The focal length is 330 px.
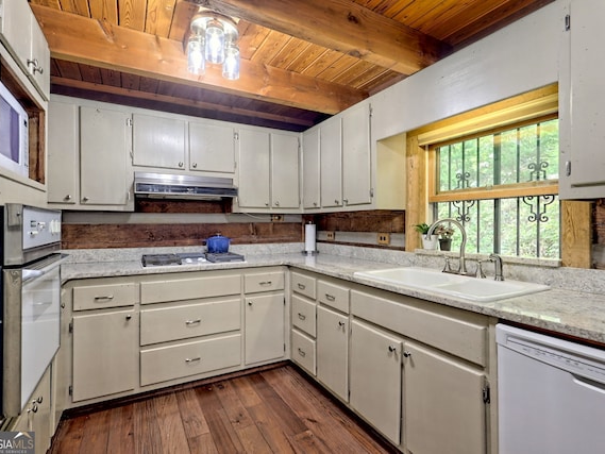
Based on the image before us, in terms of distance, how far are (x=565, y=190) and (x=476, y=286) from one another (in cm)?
69

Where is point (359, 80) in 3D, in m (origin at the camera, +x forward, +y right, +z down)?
(2.77, 0.49, -1.24)

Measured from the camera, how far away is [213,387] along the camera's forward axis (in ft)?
8.14

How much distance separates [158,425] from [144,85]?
252cm

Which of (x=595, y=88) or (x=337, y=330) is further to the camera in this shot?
(x=337, y=330)

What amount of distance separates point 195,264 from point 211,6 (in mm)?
1673

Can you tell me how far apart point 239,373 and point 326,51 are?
254 cm

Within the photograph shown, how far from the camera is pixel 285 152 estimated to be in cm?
326

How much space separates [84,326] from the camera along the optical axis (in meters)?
2.14

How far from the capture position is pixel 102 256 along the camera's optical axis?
8.97ft

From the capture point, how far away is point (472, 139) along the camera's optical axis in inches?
85.7

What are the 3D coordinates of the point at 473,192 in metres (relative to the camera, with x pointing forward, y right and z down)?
(2.14, 1.13, -0.22)

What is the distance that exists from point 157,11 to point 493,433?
2618mm

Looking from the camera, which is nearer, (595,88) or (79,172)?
(595,88)

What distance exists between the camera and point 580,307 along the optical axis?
1.25 metres

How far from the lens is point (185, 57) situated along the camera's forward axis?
2.19m

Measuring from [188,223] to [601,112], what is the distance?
9.56 feet

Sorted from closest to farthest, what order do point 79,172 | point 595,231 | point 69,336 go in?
point 595,231
point 69,336
point 79,172

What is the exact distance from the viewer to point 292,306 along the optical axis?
276cm

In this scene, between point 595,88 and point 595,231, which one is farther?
point 595,231

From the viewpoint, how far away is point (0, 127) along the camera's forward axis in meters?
1.17

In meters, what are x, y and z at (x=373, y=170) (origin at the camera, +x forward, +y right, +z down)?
(2.44, 0.53, -0.42)

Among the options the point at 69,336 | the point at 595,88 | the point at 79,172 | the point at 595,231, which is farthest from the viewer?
the point at 79,172
